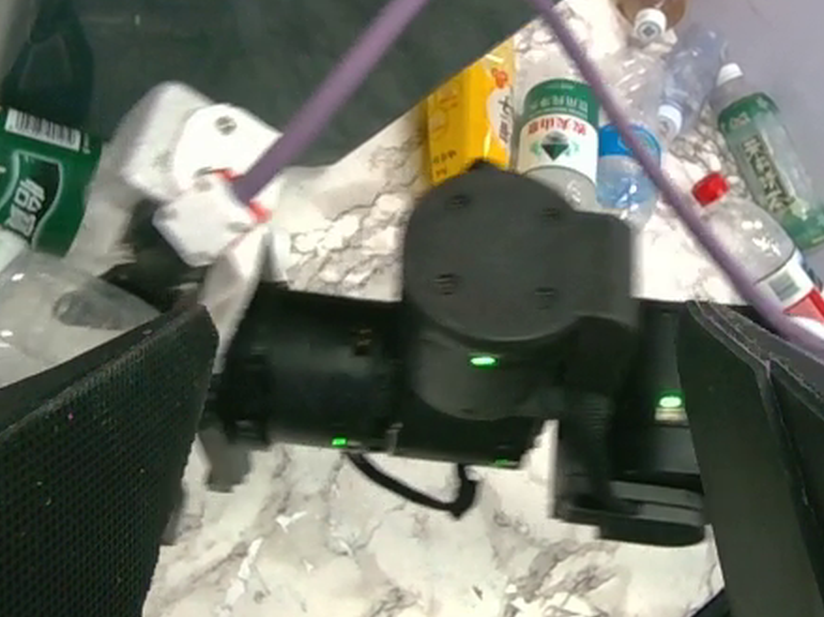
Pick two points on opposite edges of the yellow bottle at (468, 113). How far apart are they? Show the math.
Real size ≈ 6.4 cm
Edges: (425, 113), (513, 113)
Size in pixels = 513 - 425 = 88 px
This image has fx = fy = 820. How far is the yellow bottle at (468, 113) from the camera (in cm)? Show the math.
Distance from the camera = focal length · real size / size in pixels = 820 · 6.4 / 88 = 59.6 cm
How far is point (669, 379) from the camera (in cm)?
27.5
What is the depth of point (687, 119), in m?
0.797
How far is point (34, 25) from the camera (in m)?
0.329
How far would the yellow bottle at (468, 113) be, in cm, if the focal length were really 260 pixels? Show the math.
Distance from the camera = focal length · real size / size in pixels = 260 · 6.4 / 88 = 18.9 cm
